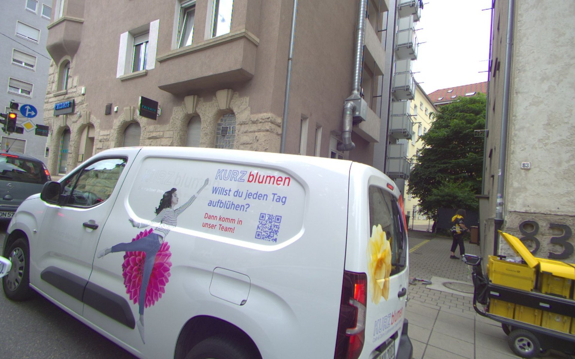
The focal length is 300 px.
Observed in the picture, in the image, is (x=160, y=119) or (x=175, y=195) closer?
(x=175, y=195)

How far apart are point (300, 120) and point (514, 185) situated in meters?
5.51

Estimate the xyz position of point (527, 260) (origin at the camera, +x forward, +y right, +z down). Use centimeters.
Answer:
(371, 300, 89)

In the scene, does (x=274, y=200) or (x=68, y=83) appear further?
(x=68, y=83)

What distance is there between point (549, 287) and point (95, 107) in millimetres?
15380

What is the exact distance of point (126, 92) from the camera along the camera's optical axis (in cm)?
1151

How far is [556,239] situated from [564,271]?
114 centimetres

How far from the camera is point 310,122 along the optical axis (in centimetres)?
935

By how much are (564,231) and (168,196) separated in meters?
5.53

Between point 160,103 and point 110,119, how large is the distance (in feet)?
10.4

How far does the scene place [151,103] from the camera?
32.8 feet

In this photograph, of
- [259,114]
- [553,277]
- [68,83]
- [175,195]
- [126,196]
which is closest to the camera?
[175,195]

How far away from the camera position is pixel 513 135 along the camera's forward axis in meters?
4.95

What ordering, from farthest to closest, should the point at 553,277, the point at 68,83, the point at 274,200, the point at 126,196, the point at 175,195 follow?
the point at 68,83 > the point at 553,277 > the point at 126,196 > the point at 175,195 > the point at 274,200

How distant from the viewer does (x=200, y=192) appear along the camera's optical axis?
2.11 metres

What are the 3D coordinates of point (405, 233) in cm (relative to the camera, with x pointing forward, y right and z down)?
(208, 82, 31)

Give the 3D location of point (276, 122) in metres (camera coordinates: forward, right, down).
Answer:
(7.77, -0.32, -1.66)

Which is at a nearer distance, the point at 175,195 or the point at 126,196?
the point at 175,195

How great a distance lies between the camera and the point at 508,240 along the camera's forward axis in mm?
4282

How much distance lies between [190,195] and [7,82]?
123 feet

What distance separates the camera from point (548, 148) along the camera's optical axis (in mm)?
4667

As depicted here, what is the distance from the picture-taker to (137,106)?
11015 millimetres

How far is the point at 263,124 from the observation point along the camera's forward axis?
7.70 meters
